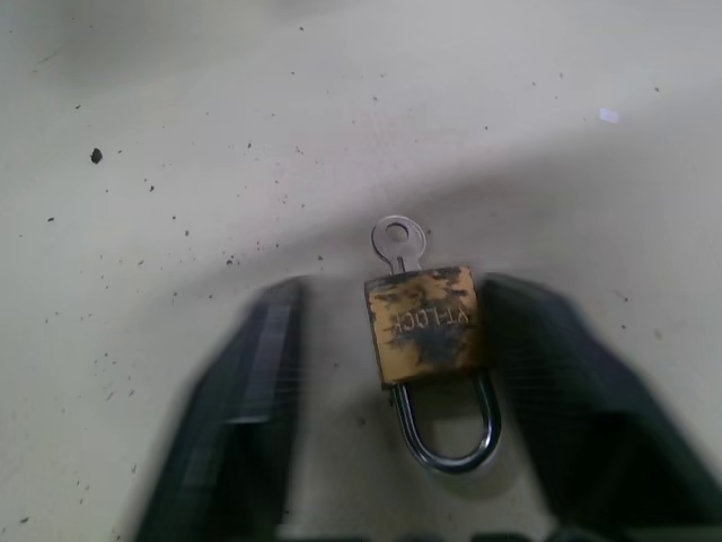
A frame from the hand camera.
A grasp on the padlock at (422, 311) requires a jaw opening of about 22mm.
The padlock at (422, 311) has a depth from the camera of 94mm.
